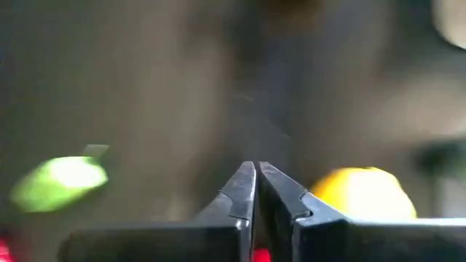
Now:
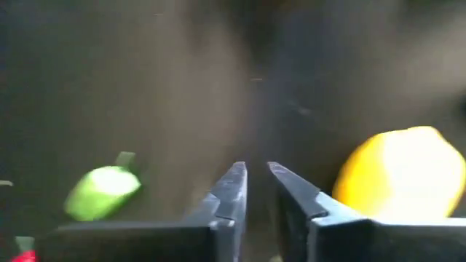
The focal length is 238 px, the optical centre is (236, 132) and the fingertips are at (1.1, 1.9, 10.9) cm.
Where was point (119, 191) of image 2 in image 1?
[82, 184]
